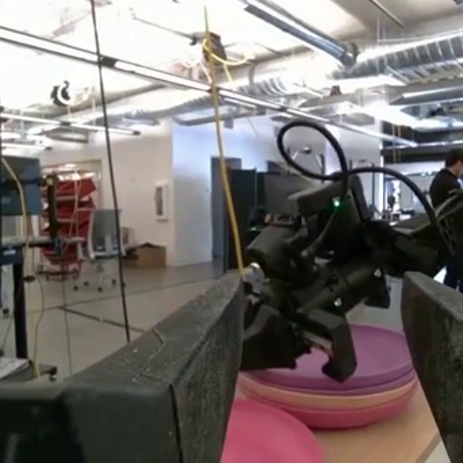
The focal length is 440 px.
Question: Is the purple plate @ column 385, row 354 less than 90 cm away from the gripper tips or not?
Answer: yes

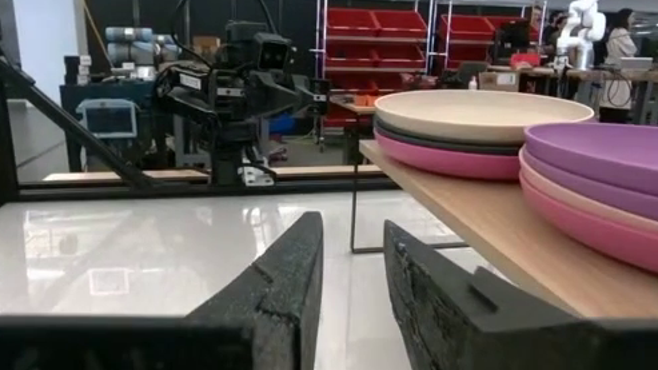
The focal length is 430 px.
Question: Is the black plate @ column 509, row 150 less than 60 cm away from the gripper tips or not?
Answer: yes

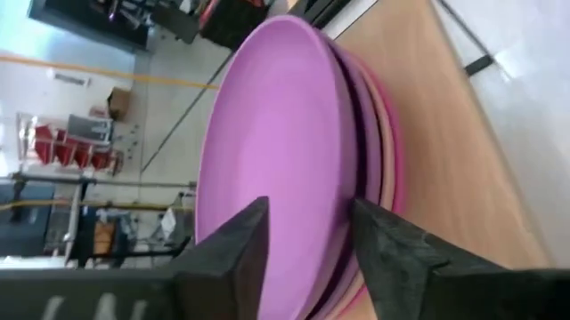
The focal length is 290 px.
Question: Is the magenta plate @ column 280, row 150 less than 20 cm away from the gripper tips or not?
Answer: yes

